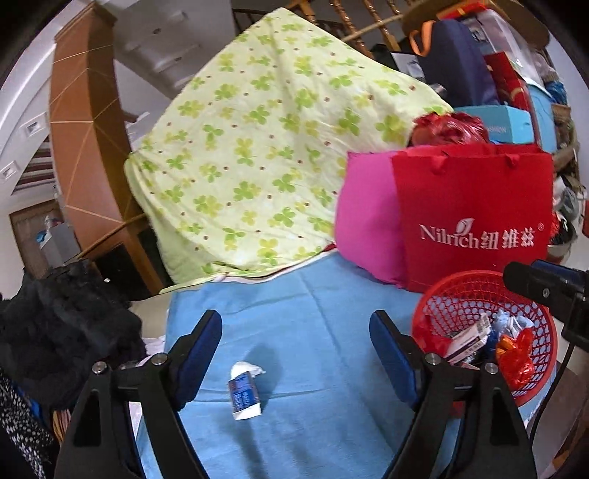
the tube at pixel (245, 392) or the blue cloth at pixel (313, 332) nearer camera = tube
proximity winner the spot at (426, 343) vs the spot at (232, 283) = spot at (426, 343)
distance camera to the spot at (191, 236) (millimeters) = 937
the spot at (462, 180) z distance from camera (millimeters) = 276
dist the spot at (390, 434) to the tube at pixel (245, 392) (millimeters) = 272
